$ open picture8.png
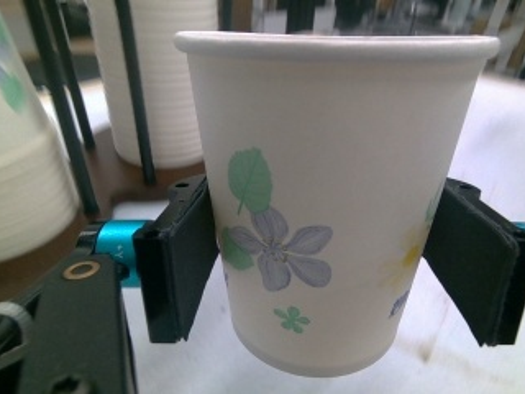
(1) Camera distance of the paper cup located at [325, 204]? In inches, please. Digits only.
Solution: 2.6
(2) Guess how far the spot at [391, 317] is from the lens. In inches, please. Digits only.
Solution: 3.5
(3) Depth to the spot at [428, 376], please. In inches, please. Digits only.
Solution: 5.5
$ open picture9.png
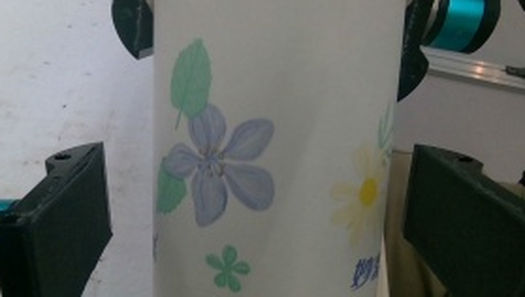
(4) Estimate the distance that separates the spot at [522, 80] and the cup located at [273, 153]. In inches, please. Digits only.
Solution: 51.5
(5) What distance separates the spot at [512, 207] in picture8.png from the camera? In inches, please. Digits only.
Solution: 9.4
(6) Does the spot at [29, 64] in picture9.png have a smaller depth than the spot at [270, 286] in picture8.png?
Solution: no
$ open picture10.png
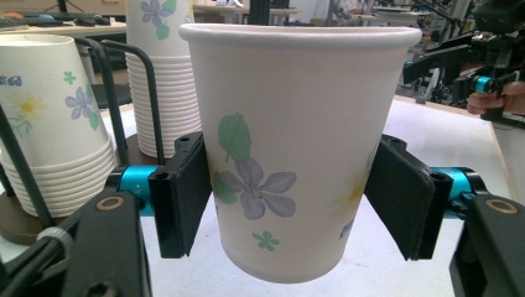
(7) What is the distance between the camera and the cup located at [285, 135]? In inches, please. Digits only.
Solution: 2.6
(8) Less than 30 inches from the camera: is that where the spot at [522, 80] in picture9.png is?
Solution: no
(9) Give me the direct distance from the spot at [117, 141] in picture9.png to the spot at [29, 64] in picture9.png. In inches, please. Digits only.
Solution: 3.8
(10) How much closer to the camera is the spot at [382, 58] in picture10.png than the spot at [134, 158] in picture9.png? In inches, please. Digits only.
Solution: 7.4
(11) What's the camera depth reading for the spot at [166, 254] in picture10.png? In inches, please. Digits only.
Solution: 3.1
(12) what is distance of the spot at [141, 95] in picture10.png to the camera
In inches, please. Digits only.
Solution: 10.2
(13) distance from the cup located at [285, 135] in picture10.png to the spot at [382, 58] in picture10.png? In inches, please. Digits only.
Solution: 1.1
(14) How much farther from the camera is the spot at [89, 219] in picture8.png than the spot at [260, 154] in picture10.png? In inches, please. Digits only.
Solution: 4.9
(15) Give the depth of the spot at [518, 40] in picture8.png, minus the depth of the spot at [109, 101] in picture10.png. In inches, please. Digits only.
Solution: 92.8
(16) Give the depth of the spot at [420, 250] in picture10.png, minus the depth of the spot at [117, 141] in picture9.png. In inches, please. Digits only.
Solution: -7.0
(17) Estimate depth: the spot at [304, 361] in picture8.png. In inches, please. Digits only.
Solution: 3.5
